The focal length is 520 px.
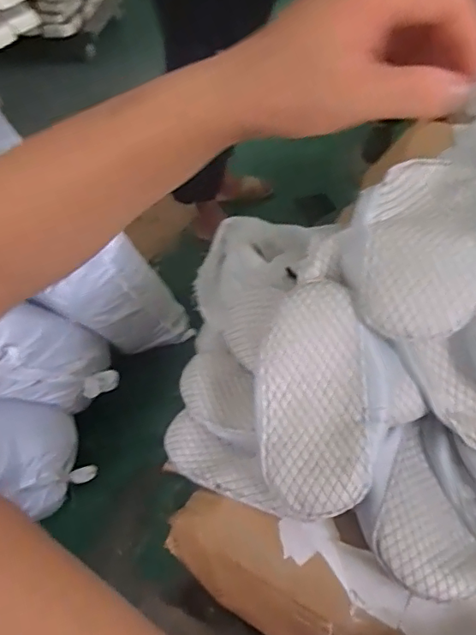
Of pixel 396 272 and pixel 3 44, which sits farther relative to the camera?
pixel 3 44

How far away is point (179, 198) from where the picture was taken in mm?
1904

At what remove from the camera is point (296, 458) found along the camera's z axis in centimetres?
70.0

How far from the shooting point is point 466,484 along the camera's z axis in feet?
2.476

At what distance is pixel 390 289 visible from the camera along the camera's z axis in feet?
2.297

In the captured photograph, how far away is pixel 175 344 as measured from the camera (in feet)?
5.909

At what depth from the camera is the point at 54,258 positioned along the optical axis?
12.74 inches

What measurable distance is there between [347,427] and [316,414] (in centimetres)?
5.0

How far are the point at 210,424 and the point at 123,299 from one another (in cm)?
69.4

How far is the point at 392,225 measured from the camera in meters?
0.757

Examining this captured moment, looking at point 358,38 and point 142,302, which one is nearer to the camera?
point 358,38

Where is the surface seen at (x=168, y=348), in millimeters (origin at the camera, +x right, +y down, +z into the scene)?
(-243, 110, 1789)

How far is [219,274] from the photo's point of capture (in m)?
1.631

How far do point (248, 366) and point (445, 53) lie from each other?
0.665m

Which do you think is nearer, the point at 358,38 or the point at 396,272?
the point at 358,38

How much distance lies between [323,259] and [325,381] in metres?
0.199

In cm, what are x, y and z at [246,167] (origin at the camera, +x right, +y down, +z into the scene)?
(3.1, -60.5, 217.5)

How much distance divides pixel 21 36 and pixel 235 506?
233.5 centimetres

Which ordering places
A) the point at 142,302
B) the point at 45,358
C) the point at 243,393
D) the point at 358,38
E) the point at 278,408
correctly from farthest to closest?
the point at 142,302, the point at 45,358, the point at 243,393, the point at 278,408, the point at 358,38

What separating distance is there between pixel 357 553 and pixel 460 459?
21.1cm

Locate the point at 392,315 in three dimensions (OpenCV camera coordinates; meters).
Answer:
(0.202, -0.001, 0.689)

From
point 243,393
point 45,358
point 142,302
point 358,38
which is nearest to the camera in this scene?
point 358,38

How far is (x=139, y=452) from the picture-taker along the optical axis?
160.3cm
